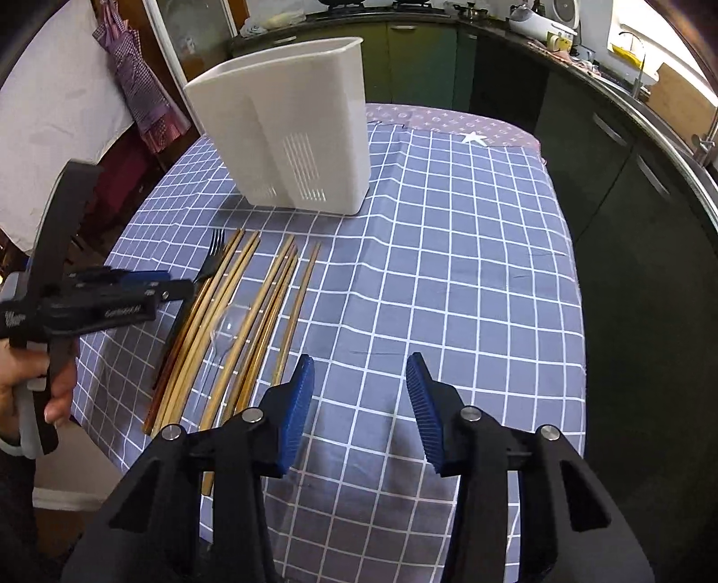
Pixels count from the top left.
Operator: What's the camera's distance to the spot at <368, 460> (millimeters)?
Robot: approximately 161 mm
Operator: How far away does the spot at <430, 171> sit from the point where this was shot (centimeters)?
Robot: approximately 28.1 cm
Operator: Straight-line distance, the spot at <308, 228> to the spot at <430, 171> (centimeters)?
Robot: approximately 15.2 cm
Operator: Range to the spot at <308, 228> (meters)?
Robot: approximately 0.255 m
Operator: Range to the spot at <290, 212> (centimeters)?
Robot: approximately 27.0 cm
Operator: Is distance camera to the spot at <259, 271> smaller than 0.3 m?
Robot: yes
